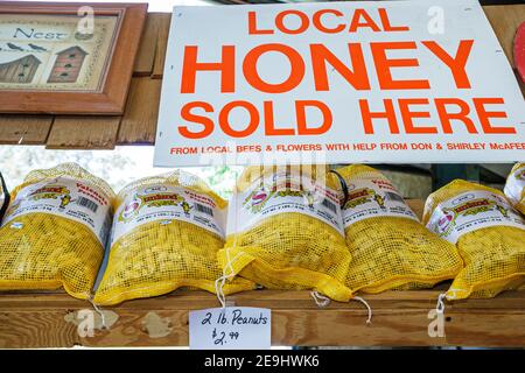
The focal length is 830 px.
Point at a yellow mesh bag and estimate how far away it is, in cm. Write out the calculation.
Position in the image: (163, 240)
Edge pixels: (116, 303), (203, 182)
Apparent span = √((203 − 116)² + (303 − 182)²) = 149 px
Actual span ≈ 30.3 cm
Distance = focal length × actual span / apparent span = 830 × 30.3 / 149 = 168.8 cm
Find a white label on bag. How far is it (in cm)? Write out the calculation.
Position in the image: (284, 202)
Edge pixels: (230, 204), (338, 198)
Apparent span = √((338 − 230)² + (204 − 198)²) = 108 px
Actual span ≈ 23.2 cm
Distance = focal length × actual span / apparent span = 830 × 23.2 / 108 = 178.3 cm
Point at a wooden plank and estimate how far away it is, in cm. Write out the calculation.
Position in the image: (83, 133)
Edge pixels: (49, 135), (118, 128)
Apparent span = √((118 − 49)² + (135 − 128)²) = 69 px
Actual span ≈ 14.1 cm
Distance = focal length × actual span / apparent span = 830 × 14.1 / 69 = 169.6 cm
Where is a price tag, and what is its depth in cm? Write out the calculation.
Position in the image: (230, 329)
Edge pixels: (189, 330), (270, 328)
Apparent span = √((270 − 189)² + (330 − 328)²) = 81 px
Actual span ≈ 15.8 cm
Distance = focal length × actual span / apparent span = 830 × 15.8 / 81 = 161.9 cm
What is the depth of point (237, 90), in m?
1.697
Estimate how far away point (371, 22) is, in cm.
186.3
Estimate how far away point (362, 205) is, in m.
1.836
